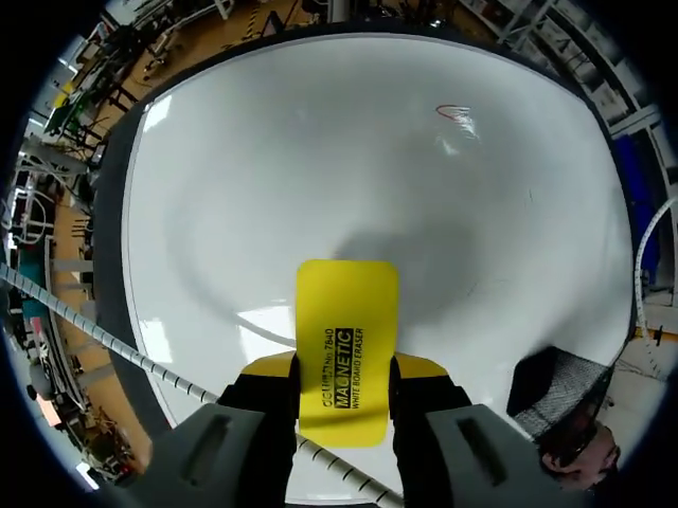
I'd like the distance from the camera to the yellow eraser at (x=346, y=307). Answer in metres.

0.096 m

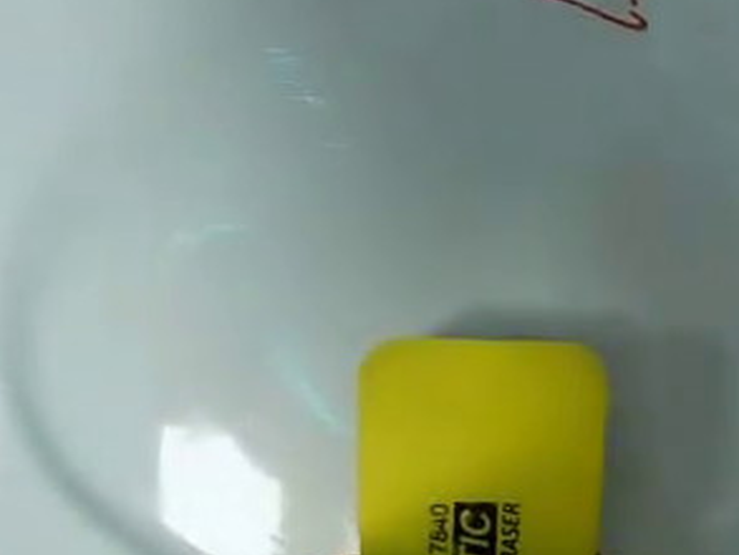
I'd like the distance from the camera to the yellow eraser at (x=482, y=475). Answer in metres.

0.089 m

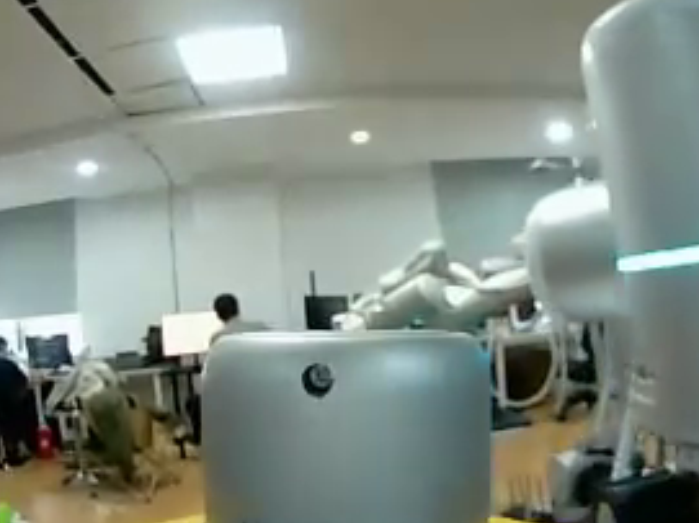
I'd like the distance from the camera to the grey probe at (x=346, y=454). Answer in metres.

0.074 m

